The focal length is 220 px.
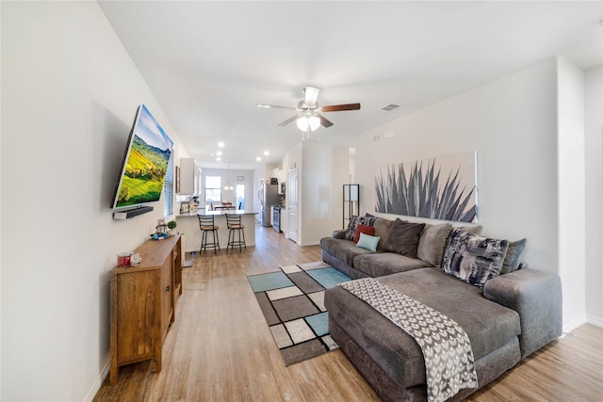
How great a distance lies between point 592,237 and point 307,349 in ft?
10.9

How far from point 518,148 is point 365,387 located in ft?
9.83

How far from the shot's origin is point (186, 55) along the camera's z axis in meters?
2.20

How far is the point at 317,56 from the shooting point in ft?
7.18

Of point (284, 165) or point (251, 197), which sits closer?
point (284, 165)

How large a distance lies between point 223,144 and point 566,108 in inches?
249

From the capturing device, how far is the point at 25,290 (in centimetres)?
101

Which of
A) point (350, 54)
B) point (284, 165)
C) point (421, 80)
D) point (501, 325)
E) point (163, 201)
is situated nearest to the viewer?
point (501, 325)

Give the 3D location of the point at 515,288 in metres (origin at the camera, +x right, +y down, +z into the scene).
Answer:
(1.80, 0.74, 1.82)

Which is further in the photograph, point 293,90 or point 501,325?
point 293,90

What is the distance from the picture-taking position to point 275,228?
339 inches

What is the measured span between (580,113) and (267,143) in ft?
17.9

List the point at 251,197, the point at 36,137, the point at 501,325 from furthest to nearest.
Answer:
the point at 251,197 → the point at 501,325 → the point at 36,137

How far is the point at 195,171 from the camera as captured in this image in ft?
20.1

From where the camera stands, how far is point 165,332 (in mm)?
2141

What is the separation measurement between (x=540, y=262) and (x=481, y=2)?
8.35 feet

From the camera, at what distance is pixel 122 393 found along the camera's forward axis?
158cm

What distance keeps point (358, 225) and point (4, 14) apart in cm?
421

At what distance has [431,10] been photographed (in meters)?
1.66

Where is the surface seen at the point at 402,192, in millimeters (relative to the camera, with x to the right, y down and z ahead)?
(1834, -154, 3906)

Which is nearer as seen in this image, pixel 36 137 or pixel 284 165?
pixel 36 137

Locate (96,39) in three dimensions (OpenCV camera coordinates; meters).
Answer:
(-1.52, -1.20, 1.60)

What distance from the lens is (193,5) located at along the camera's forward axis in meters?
1.61
